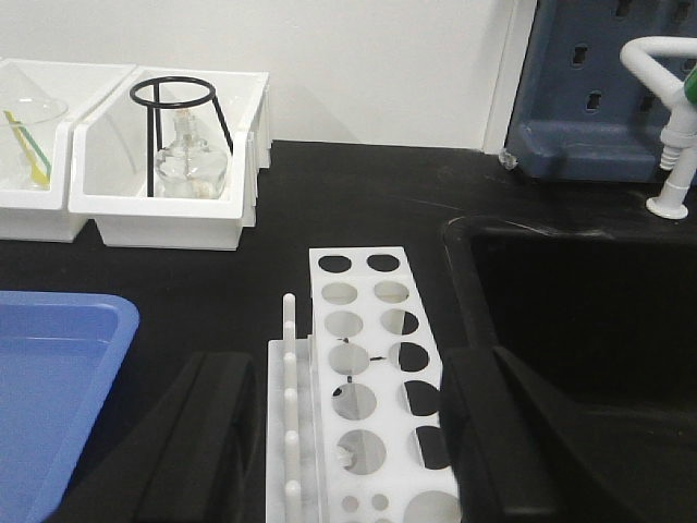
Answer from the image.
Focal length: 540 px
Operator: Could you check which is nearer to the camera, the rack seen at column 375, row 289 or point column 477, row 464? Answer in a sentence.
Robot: For the rack seen at column 375, row 289 versus point column 477, row 464, closer to the camera is point column 477, row 464.
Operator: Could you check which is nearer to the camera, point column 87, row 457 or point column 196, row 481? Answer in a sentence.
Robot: For point column 87, row 457 versus point column 196, row 481, closer to the camera is point column 196, row 481.
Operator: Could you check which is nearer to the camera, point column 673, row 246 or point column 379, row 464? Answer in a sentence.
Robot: For point column 673, row 246 versus point column 379, row 464, closer to the camera is point column 379, row 464.
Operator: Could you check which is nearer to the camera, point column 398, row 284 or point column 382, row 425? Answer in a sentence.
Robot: For point column 398, row 284 versus point column 382, row 425, closer to the camera is point column 382, row 425.
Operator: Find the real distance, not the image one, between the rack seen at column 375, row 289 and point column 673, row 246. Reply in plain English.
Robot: Straight-line distance, the rack seen at column 375, row 289 to point column 673, row 246: 0.420 m.
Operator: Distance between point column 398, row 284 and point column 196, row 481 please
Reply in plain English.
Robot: Straight-line distance, point column 398, row 284 to point column 196, row 481: 0.285 m.
